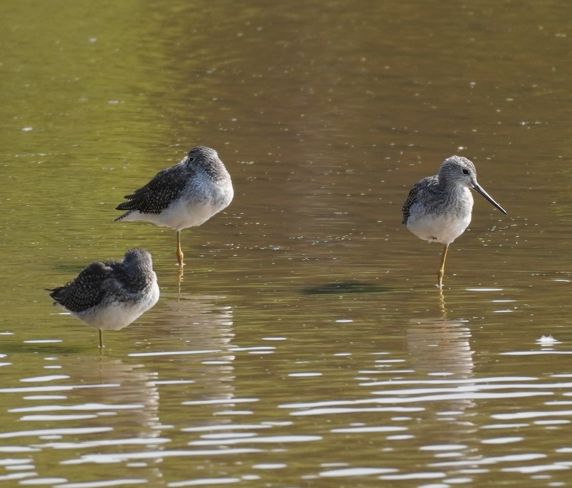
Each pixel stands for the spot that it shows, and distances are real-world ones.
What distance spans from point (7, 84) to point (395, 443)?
49.7 ft

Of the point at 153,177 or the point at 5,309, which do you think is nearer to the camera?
the point at 5,309

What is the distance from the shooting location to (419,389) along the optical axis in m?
10.9

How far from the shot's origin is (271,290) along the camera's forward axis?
538 inches

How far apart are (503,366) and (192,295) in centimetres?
345

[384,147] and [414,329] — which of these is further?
[384,147]

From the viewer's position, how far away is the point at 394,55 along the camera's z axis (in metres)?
25.6

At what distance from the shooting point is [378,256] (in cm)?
1496

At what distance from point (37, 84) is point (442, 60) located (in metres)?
6.91

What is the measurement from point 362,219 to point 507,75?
8761 millimetres

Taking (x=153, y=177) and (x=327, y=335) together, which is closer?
(x=327, y=335)

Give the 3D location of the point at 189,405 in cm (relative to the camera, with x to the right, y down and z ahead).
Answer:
(-69, 115, 1052)

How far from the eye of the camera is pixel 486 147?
64.3 ft

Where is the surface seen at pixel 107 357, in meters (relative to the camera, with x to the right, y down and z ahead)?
(-1.44, 0.91, 11.78)

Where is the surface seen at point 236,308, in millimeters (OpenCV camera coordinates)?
(-448, 575, 13137)

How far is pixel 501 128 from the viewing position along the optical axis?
2076 cm

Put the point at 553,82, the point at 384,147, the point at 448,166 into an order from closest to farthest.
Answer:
the point at 448,166
the point at 384,147
the point at 553,82

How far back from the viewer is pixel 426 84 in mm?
23487

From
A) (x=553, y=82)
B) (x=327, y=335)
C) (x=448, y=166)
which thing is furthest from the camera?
(x=553, y=82)

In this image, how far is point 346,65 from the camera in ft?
82.2

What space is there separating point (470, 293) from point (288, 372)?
305cm

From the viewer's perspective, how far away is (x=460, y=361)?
1163 centimetres

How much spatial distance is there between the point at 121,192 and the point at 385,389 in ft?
23.4
